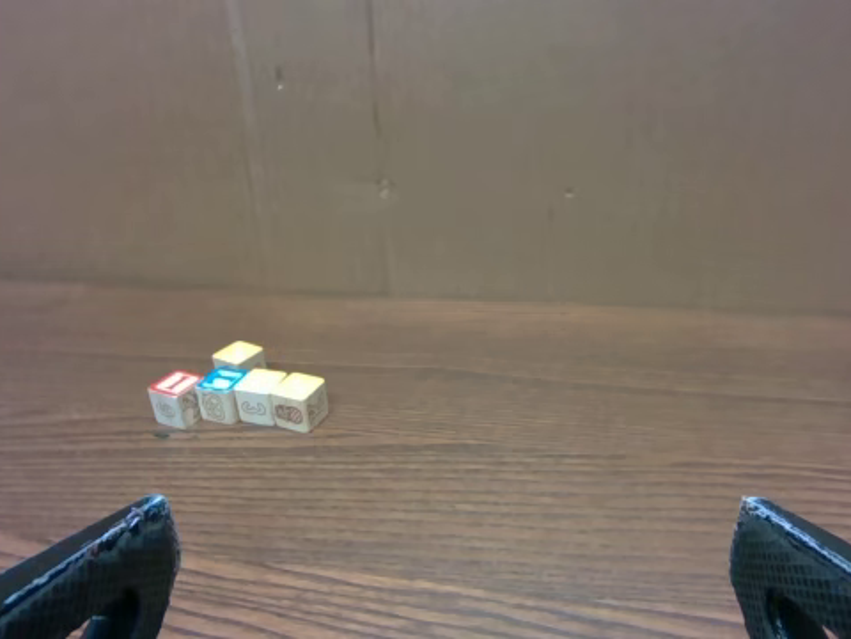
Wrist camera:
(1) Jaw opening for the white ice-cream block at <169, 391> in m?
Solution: About 0.035 meters, judging by the image.
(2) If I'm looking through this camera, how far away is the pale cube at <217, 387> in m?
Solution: Estimated at 0.428 meters.
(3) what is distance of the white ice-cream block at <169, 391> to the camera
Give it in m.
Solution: It's 0.425 meters away.
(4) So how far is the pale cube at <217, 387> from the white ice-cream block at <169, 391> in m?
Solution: Around 0.035 meters.
